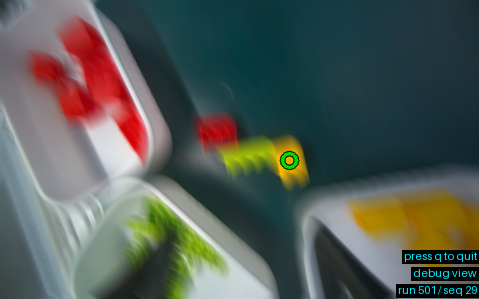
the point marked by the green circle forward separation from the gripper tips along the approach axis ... 104 millimeters
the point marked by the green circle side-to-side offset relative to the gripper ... Right by 60 millimeters
